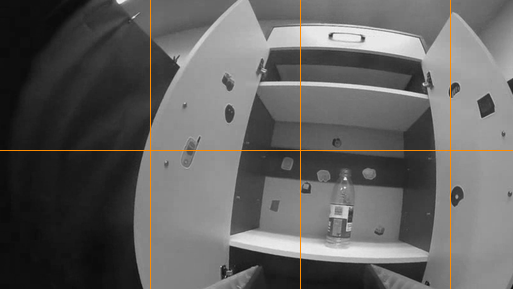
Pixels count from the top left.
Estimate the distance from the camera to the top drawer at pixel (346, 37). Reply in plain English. About 52.6 centimeters.
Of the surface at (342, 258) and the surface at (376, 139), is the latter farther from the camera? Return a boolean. True
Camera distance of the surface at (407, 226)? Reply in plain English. Its depth is about 46.1 centimeters.
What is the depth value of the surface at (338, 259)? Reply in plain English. 34.8 centimeters.
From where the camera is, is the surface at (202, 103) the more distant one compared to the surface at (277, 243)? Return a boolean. False
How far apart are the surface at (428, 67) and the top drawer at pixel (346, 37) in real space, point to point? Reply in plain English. It comes to 27.5 centimeters.
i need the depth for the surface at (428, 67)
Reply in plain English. Approximately 37.5 centimeters.
